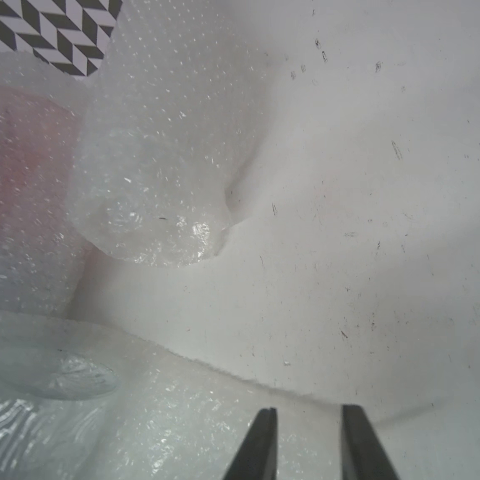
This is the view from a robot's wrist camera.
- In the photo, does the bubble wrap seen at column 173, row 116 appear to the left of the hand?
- Yes
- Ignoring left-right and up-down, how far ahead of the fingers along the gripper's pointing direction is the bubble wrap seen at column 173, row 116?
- 14.1cm
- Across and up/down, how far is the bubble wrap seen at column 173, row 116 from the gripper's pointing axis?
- 7.6cm to the left, then 8.2cm up
